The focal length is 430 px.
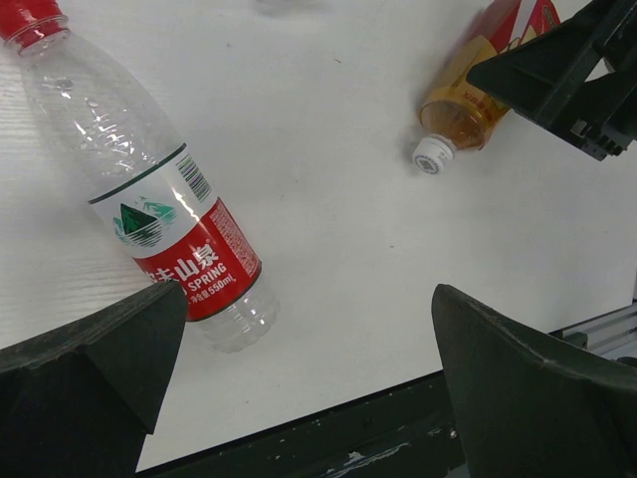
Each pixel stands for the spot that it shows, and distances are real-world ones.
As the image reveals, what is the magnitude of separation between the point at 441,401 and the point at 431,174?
0.253 m

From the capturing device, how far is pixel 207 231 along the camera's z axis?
247 millimetres

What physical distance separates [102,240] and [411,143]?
27.3 centimetres

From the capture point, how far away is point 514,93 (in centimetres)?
30.3

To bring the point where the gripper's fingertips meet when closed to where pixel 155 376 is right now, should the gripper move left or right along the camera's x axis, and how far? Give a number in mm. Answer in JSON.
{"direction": "left", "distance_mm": 43}

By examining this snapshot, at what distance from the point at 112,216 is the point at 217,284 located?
0.222 feet

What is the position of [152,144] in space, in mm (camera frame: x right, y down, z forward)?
(-88, -50, 229)

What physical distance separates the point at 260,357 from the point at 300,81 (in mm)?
220

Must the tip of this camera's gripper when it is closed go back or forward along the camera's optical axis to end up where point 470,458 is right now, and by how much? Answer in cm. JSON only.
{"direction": "back", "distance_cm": 3.9}

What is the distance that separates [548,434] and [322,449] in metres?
0.367

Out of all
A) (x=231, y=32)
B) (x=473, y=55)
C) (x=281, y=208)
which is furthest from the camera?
(x=473, y=55)

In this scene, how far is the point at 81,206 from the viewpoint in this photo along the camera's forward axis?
266 mm

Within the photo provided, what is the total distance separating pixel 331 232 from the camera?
0.368m

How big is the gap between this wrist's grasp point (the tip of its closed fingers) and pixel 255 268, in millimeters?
130

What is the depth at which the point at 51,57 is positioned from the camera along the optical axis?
216 mm

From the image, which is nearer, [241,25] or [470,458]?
[470,458]

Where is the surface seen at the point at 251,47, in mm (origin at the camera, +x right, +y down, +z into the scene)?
(-48, -137, 308)

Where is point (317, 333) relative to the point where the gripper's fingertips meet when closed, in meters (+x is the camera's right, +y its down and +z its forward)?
(0.003, 0.064, 0.226)

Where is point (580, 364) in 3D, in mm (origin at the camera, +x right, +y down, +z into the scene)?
(47, 23, 77)

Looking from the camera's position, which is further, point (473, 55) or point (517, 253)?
point (517, 253)

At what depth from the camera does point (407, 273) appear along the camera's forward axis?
423 mm

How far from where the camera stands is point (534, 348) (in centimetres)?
8.7

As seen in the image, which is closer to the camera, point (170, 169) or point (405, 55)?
point (170, 169)

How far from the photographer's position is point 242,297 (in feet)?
0.864

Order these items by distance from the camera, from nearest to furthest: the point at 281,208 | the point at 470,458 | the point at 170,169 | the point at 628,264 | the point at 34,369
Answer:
the point at 34,369 → the point at 470,458 → the point at 170,169 → the point at 281,208 → the point at 628,264

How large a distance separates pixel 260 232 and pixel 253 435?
0.172m

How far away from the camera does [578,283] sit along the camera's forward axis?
60.4 cm
